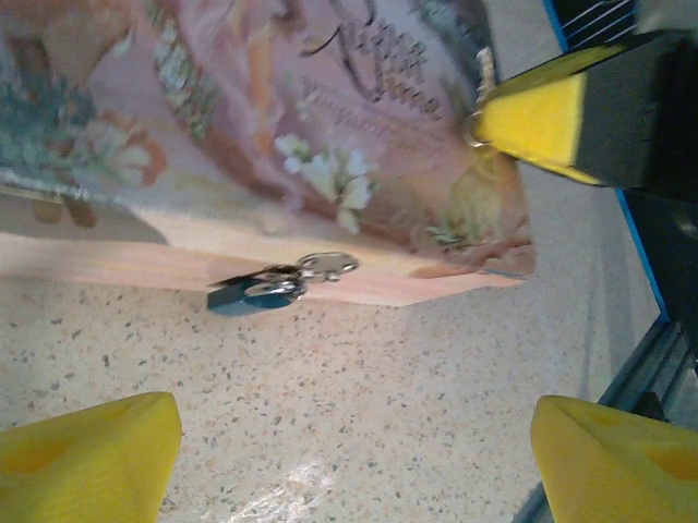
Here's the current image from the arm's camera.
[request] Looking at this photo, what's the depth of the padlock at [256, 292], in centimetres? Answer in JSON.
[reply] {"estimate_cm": 15.3}
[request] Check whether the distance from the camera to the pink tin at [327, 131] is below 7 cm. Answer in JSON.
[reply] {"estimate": false}
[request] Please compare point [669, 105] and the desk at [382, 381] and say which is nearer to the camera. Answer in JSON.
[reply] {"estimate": "point [669, 105]"}
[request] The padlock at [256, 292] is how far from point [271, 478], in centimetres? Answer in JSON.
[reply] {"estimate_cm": 9.0}
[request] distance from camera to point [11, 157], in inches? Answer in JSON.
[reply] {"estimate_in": 3.2}
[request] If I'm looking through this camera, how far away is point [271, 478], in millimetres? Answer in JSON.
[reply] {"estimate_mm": 185}
